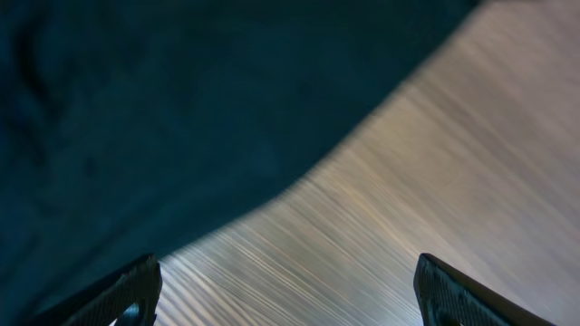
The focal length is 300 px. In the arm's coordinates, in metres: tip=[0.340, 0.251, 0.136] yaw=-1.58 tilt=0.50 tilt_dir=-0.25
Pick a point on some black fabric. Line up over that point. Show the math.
Black fabric: at (179, 100)
Spot straight below the gripper: (265, 209)
Error right in the image ≈ -0.069 m
Error up in the image ≈ 0.086 m
Image right, in the arm's axes = (cos(yaw), sin(yaw)) = (cos(-1.58), sin(-1.58)) = (-0.009, -1.000)
Image up, in the arm's axes = (-sin(yaw), cos(yaw)) = (1.000, -0.009)
Move = error right × image right + error up × image up = -0.069 × (-0.009, -1.000) + 0.086 × (1.000, -0.009) = (0.087, 0.068) m
New position = tip + move = (0.340, 0.251) + (0.087, 0.068) = (0.427, 0.319) m
Distance to move = √(0.087² + 0.068²) = 0.110 m
Already lined up (within 0.02 m)? 0.110 ≥ 0.02, so no
